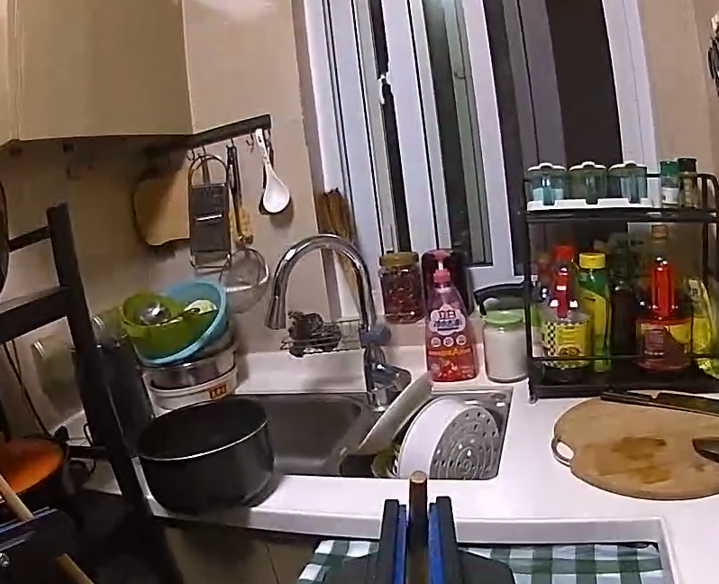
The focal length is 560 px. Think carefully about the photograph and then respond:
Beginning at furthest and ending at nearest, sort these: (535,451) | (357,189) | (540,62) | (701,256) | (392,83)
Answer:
(357,189), (392,83), (540,62), (701,256), (535,451)

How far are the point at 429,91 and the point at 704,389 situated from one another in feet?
2.89

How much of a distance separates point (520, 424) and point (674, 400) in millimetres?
285

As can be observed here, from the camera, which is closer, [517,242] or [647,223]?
[647,223]

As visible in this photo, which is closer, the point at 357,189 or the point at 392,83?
the point at 392,83

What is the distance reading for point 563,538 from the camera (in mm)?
626

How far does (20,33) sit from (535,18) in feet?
3.46

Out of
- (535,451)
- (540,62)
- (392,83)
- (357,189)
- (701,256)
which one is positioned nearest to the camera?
(535,451)

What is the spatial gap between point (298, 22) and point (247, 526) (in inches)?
42.94

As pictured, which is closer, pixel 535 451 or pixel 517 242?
pixel 535 451

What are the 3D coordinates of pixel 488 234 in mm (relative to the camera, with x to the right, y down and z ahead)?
(293, -136, 1248)

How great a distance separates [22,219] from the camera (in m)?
1.04

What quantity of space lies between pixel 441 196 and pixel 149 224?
74.9 cm

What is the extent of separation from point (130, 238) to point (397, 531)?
4.713 feet

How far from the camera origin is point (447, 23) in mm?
1181

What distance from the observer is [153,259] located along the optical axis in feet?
4.75

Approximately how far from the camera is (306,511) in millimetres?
749

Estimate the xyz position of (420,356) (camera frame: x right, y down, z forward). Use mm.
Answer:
(133, 141, 1206)

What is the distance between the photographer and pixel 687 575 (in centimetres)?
46.5

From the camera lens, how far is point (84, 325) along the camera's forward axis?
76.6cm

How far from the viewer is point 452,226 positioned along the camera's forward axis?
1.29 metres

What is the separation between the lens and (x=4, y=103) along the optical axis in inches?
31.27

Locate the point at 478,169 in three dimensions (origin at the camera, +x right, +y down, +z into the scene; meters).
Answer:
(0.266, -0.284, 1.228)
